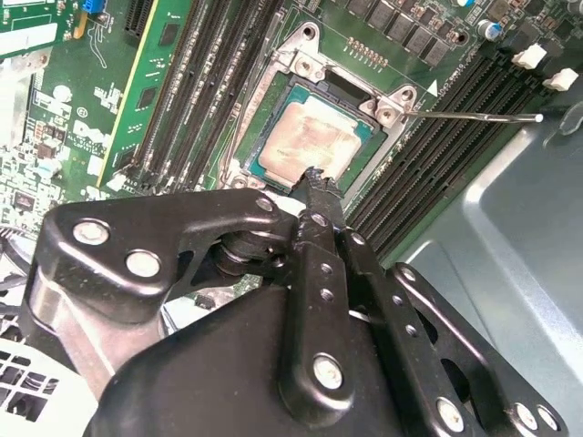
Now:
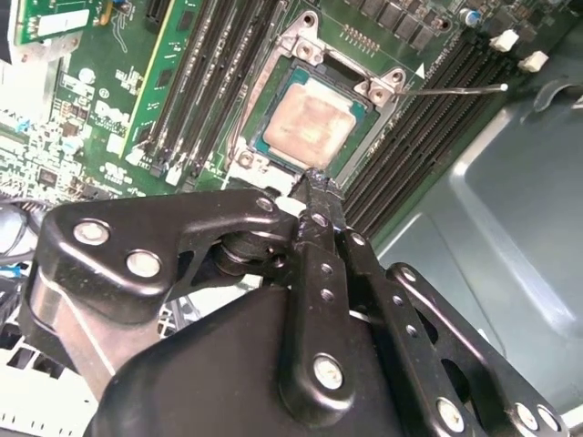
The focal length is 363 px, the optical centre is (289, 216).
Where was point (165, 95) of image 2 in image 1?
[149, 114]
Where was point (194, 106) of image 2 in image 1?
[182, 126]
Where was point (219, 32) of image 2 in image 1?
[208, 46]
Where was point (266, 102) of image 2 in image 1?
[261, 122]
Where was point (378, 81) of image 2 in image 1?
[386, 100]
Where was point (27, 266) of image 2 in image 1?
[6, 292]
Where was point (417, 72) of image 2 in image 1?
[429, 89]
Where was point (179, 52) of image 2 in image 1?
[163, 69]
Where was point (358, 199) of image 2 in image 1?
[362, 225]
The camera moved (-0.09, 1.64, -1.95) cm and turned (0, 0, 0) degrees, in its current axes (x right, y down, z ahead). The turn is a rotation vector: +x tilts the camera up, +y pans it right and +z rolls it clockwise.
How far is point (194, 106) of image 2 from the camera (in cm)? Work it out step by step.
Same point in image 1: (182, 126)
Lens distortion: small
Corrected for the turn = (182, 126) rotated by (0, 0, 0) degrees = (182, 126)
Disparity in y = 126 - 106 = 20 px
Pixels from centre = 126 - 216 = -90 px
Depth = (focal length × move down - pixels from centre × move ahead) / disparity = (363 × 1.64 - (-90) × (-1.95)) / 20 = (595.32 - 175.5) / 20 = 419.82 / 20 = 21.0 cm
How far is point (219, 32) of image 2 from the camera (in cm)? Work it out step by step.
Same point in image 1: (208, 46)
Lens distortion: small
Corrected for the turn = (208, 46) rotated by (0, 0, 0) degrees = (208, 46)
Disparity in y = 46 - 32 = 14 px
Pixels from centre = 46 - 216 = -170 px
Depth = (focal length × move down - pixels from centre × move ahead) / disparity = (363 × 1.64 - (-170) × (-1.95)) / 14 = (595.32 - 331.5) / 14 = 263.82 / 14 = 18.8 cm
